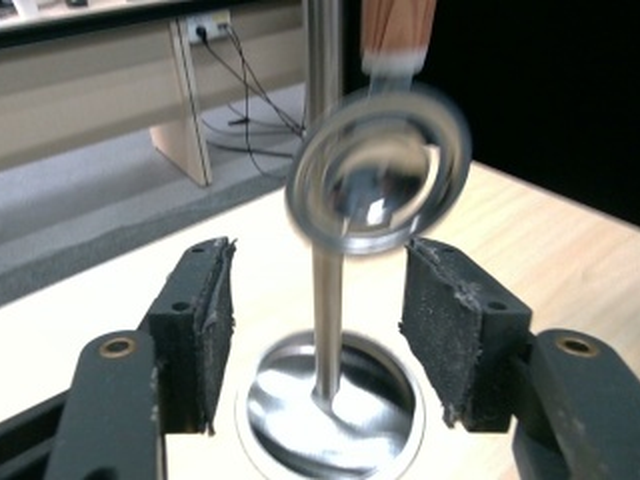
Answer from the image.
Q1. Give me the depth of the spot at (265, 47). Roughly is fine.
A1. approx. 66 inches

Q2. Does the spot at (623, 327) lie farther from the camera than the spot at (115, 79)?
A2. no

Q3. The spot at (579, 243) is less than 45 inches from camera, true?
A3. yes

Q4. dist the spot at (579, 243) to the spot at (17, 181)? Roughly is fine.
A4. approx. 86 inches

Q5. Can you tell if the spot at (283, 209) is more than 9 inches away from the camera?
A5. yes

Q6. Which is closer to where the photo was taken from, the spot at (17, 181) or the spot at (593, 139)?
A6. the spot at (593, 139)

